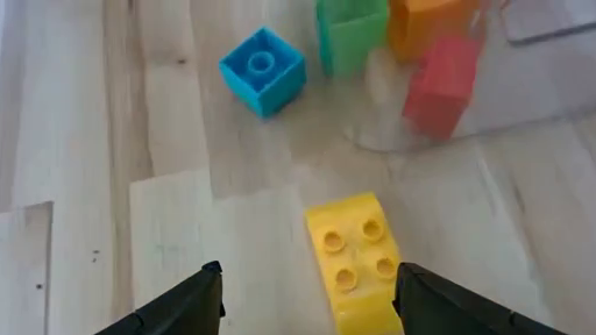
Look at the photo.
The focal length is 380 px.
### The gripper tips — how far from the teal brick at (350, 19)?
Around 4.8 in to the teal brick at (350, 19).

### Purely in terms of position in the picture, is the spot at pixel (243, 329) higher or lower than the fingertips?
The spot at pixel (243, 329) is lower in the picture.

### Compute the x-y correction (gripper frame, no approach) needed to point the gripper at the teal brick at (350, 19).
Move 0.9 in right and 3.1 in up.

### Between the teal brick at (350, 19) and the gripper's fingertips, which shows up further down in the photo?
The gripper's fingertips are further down in the photo.

